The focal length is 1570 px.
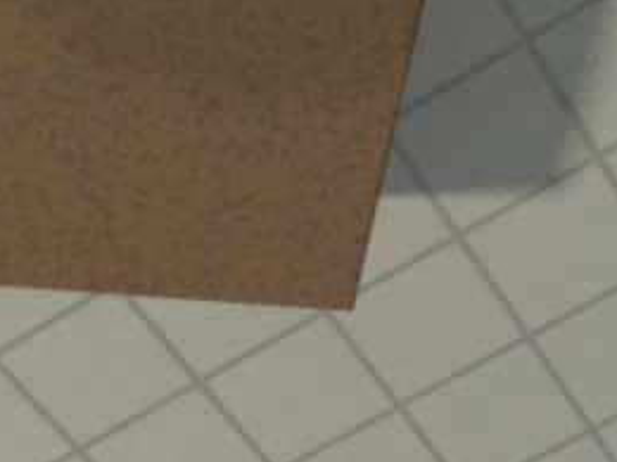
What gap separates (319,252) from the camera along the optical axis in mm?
242

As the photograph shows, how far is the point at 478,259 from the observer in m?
0.291

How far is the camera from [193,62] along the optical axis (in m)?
0.222

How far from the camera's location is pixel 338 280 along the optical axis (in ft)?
0.804

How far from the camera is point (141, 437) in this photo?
0.302 m
